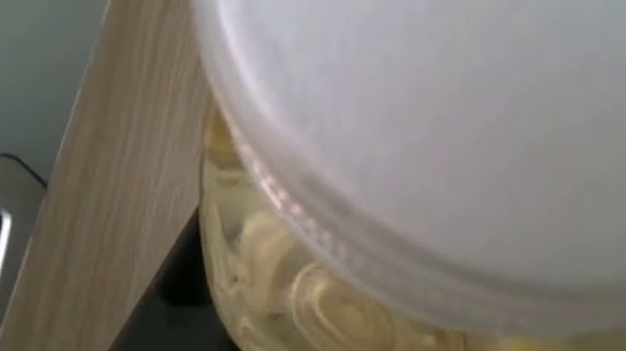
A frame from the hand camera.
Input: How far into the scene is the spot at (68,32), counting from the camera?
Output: 46.9 in
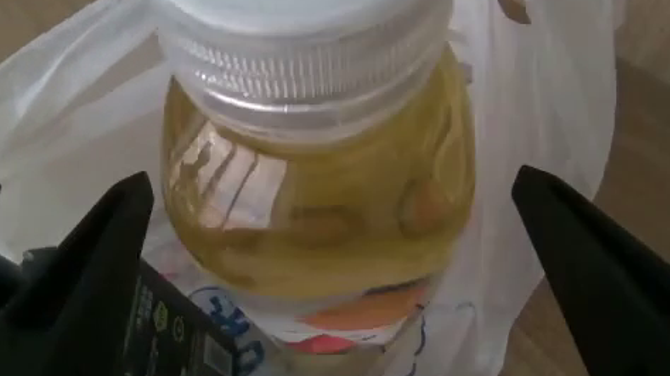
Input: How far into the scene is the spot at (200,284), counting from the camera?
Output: 8.4 in
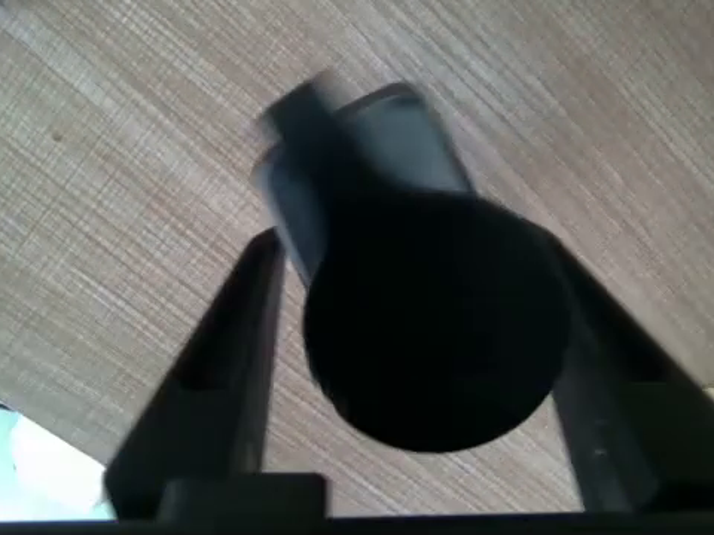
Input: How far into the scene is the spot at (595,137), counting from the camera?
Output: 7.3 in
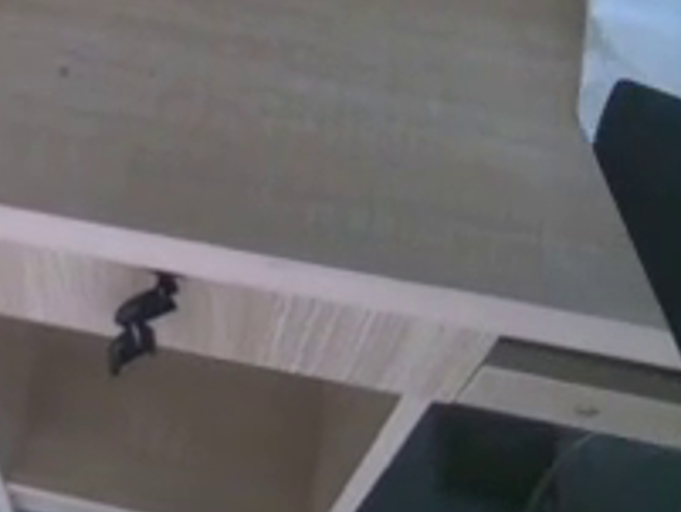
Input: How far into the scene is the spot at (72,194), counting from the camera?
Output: 17.1 in
